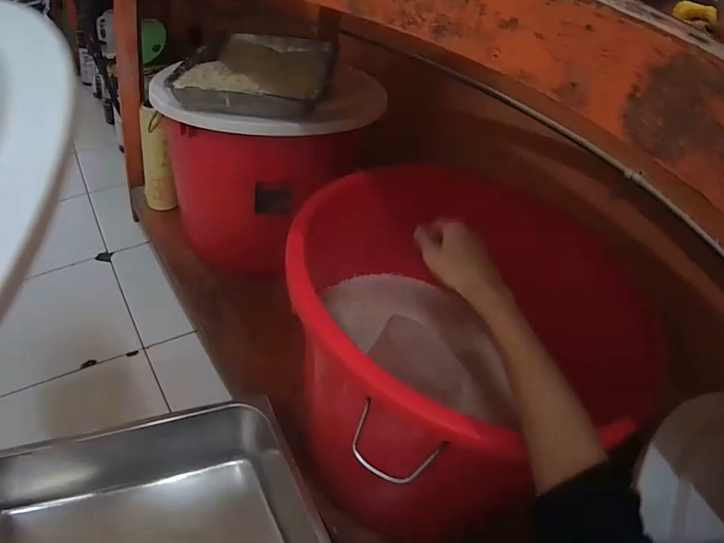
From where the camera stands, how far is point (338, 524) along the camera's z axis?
0.668 meters

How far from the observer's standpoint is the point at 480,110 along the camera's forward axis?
129.9 centimetres

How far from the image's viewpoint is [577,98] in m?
0.208

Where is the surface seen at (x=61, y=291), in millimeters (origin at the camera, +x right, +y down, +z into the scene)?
(-801, 38, 1085)

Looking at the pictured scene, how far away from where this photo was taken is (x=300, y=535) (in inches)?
25.00

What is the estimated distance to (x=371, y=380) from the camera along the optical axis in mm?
396

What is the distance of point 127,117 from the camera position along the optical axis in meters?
1.098

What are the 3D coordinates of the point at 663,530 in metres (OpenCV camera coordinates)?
(0.265, 0.200, 0.291)

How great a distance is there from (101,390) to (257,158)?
0.592m

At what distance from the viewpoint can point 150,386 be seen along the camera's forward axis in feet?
3.056

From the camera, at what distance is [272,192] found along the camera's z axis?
92.5 centimetres

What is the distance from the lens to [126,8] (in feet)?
3.175

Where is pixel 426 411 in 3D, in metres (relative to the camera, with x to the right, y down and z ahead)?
(0.056, 0.116, 0.382)
